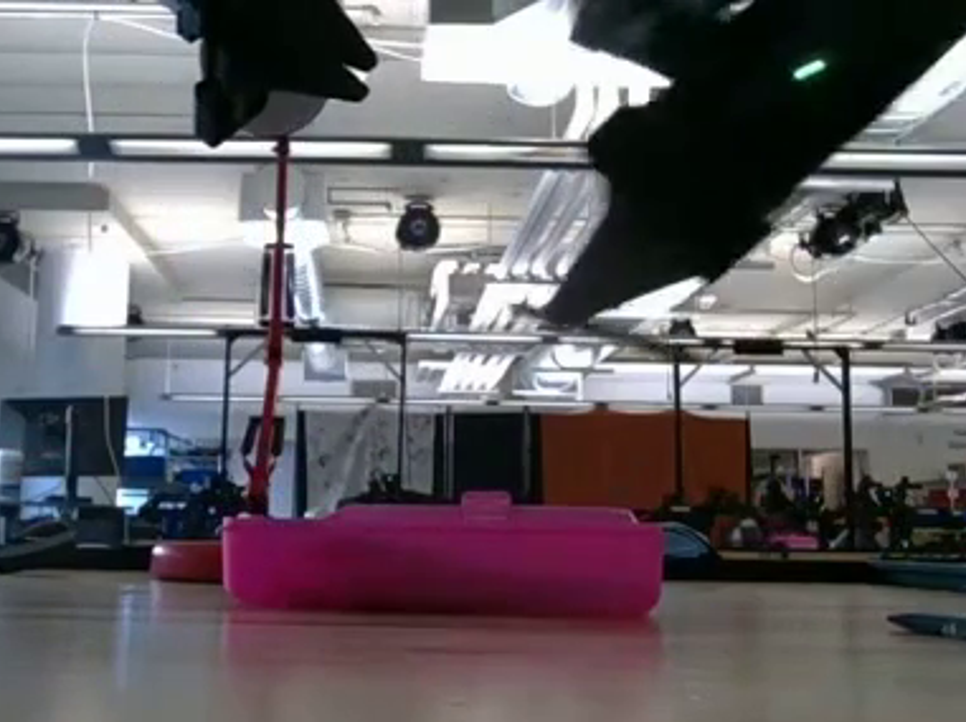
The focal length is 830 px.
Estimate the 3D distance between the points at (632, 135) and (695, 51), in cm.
7.1
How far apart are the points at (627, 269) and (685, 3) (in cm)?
9.9
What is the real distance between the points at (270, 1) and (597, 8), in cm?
18.2
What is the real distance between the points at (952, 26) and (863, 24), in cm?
2.7
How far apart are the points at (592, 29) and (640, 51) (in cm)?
2.0
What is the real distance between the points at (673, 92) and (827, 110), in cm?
5.2
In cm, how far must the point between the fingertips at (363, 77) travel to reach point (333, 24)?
3.0
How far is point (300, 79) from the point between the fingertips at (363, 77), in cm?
3.5
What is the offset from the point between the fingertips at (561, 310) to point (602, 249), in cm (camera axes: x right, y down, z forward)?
0.9, -2.0, -3.2
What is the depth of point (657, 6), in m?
0.302
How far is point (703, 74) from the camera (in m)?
0.296
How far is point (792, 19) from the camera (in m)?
0.282
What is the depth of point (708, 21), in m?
0.294
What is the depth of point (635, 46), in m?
0.307
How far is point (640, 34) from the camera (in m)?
0.289
